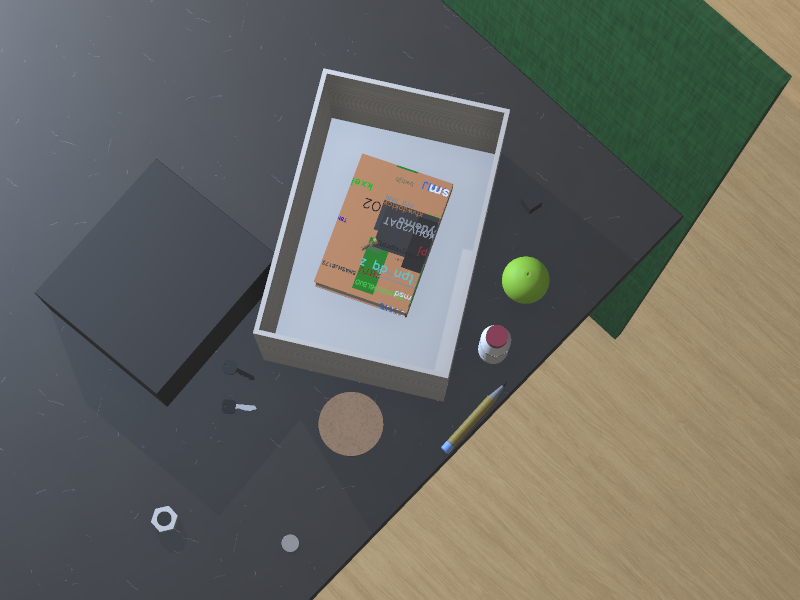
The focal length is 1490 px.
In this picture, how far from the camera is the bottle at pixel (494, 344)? ~2.02 metres
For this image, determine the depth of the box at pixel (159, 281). ~2.03 metres
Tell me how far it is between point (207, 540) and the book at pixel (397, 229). ~0.51 metres
